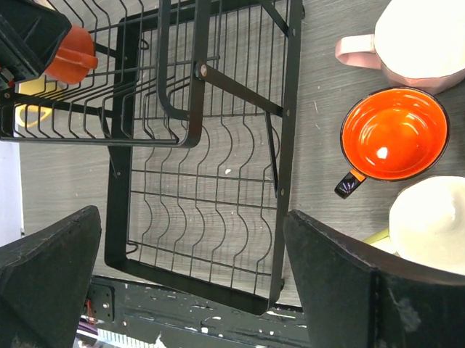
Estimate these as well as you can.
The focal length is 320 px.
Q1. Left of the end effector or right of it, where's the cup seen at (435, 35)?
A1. Right, that's it.

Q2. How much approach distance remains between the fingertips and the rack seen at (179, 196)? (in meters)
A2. 0.218 m from the fingertips.

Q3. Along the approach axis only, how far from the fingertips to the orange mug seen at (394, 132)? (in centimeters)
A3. I'd say 18.4 cm.

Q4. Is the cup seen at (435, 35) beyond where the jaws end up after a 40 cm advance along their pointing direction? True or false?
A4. False

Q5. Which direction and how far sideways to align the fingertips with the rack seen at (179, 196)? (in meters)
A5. Should be 0.025 m left.

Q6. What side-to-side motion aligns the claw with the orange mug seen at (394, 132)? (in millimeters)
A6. 228 mm right, more or less.

